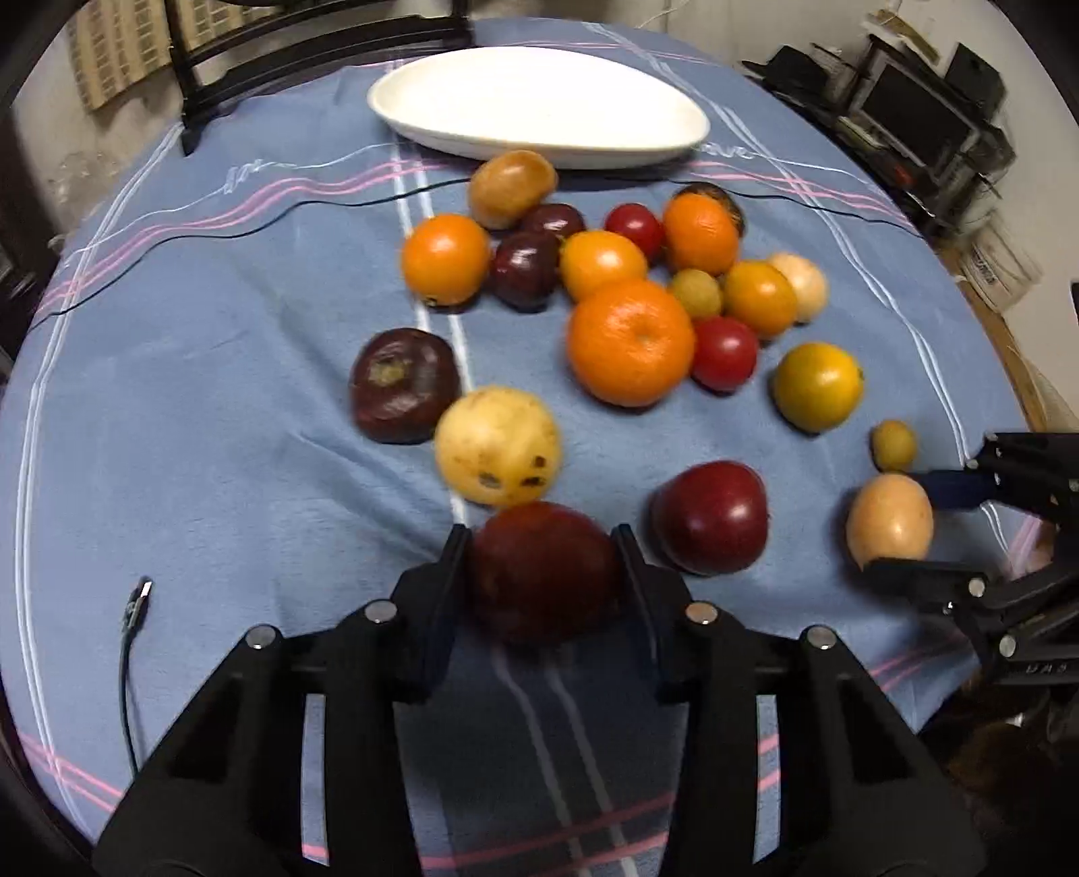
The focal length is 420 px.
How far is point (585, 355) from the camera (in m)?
0.134
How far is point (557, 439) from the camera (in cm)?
12.3
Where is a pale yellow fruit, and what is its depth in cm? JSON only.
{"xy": [807, 278], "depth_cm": 17.0}
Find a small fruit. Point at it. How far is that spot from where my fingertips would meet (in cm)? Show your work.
Where the fingertips would meet: at (538, 535), depth ≈ 13.1 cm
Small fruit: at (631, 339), depth ≈ 12.8 cm
Forward = object depth - fingertip depth = 12.8 - 13.1 = -0.3 cm
Right of the fingertips ≈ 3.0 cm
Down from the fingertips ≈ -6.3 cm
Straight-line distance = sqrt(forward^2 + right^2 + down^2) = sqrt((-0.3)^2 + 3.0^2 + (-6.3)^2) = 7.0 cm
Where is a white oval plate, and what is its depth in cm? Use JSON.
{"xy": [586, 110], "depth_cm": 26.2}
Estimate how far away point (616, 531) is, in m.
0.115
